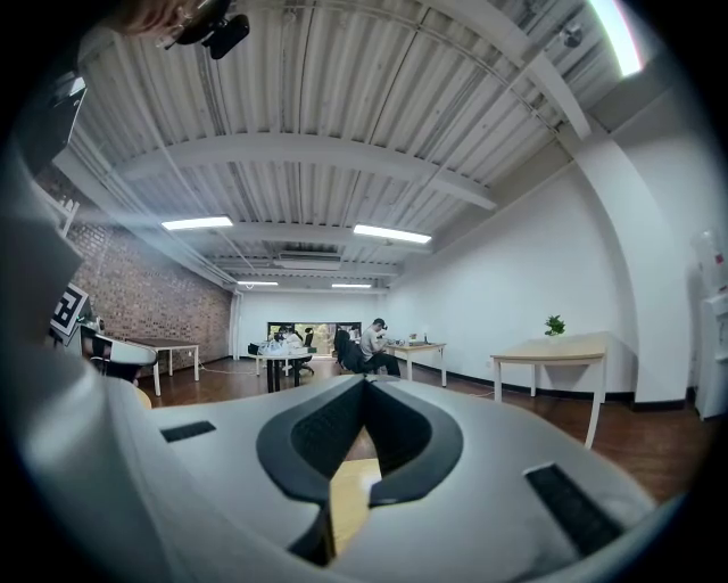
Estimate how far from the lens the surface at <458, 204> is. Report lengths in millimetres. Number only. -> 2367
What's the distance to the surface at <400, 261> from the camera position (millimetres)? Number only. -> 4725
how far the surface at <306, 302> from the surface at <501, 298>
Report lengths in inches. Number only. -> 195.7
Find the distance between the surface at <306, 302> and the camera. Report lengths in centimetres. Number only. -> 529.1
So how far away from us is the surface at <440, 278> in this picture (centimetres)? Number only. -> 331.2
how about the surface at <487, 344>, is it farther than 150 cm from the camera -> Yep
